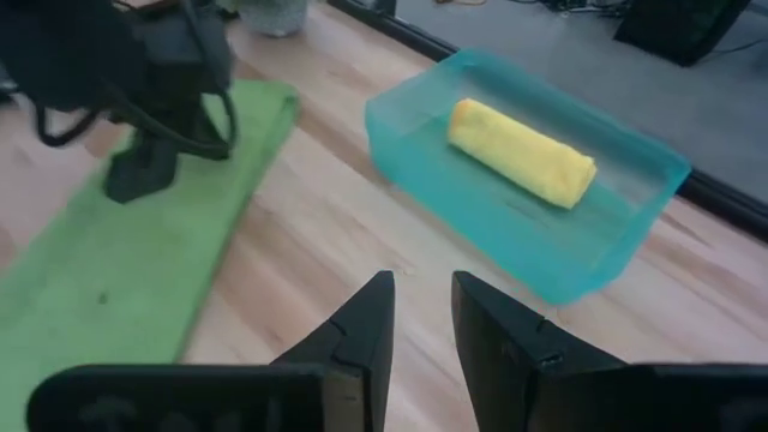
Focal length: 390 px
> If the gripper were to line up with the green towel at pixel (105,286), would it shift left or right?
Going by the photo, left.
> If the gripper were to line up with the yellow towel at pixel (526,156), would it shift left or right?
Going by the photo, right.
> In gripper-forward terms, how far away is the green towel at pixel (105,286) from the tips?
Approximately 17.1 centimetres.
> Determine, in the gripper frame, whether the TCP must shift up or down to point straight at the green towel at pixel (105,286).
The gripper should go down.
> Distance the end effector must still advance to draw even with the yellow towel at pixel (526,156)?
28.9 centimetres from the fingertips.
